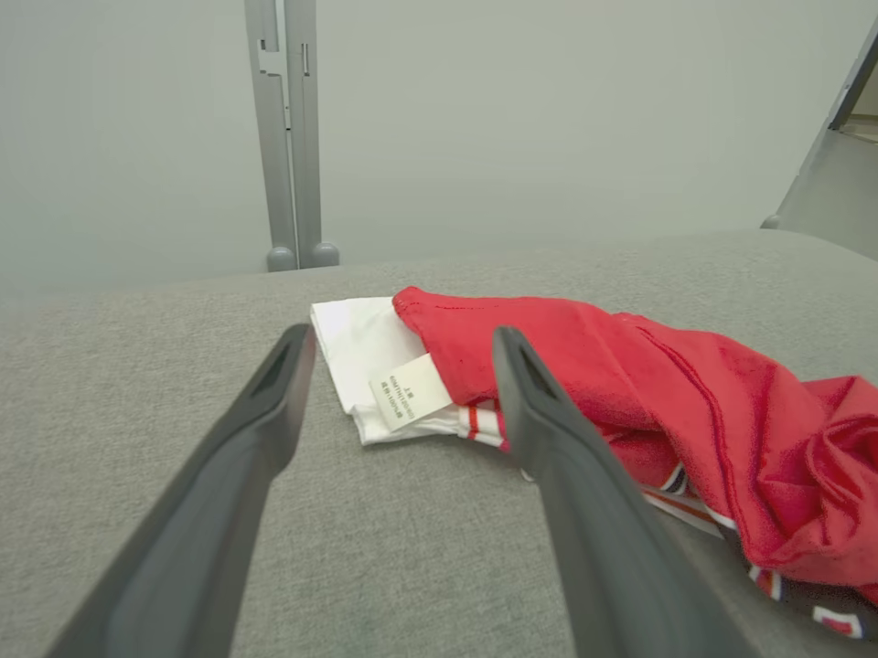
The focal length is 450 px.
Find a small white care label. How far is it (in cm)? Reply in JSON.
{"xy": [410, 394], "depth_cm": 20.3}
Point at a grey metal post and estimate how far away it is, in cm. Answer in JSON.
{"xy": [290, 138], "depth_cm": 57.3}
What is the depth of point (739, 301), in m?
0.351
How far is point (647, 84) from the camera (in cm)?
66.1
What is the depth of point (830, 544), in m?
0.133
